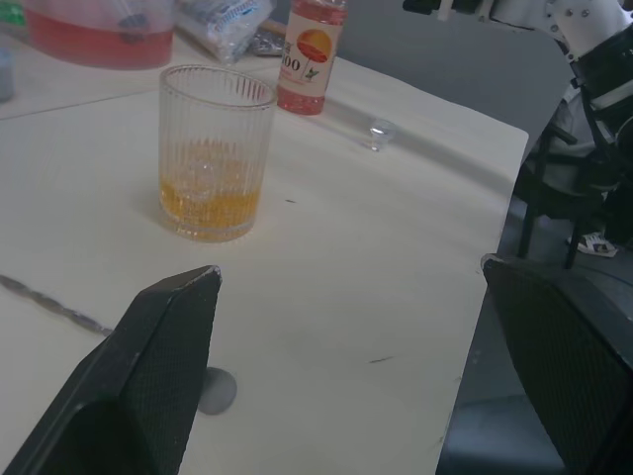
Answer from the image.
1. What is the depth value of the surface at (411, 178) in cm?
Approximately 40.9 cm
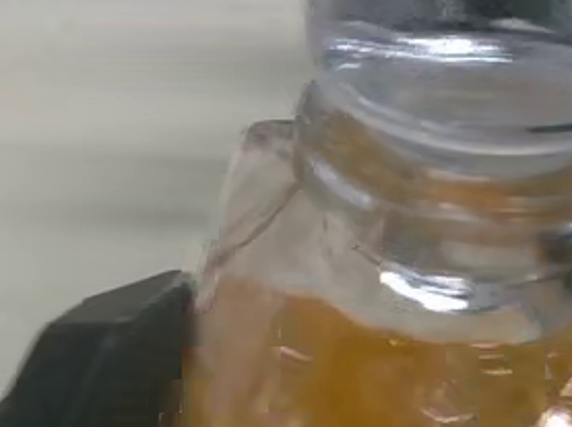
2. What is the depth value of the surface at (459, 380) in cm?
Approximately 8.5 cm
